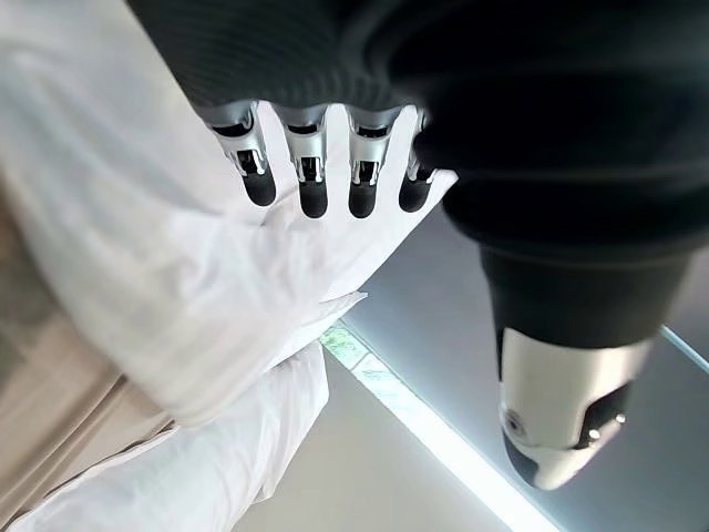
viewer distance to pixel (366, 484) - 1102 millimetres
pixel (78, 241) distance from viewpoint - 198 millimetres
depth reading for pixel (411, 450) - 1378 millimetres
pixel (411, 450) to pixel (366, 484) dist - 333 millimetres
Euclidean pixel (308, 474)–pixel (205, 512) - 455 millimetres
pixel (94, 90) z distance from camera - 165 millimetres
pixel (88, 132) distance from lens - 174 millimetres
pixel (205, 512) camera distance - 567 millimetres
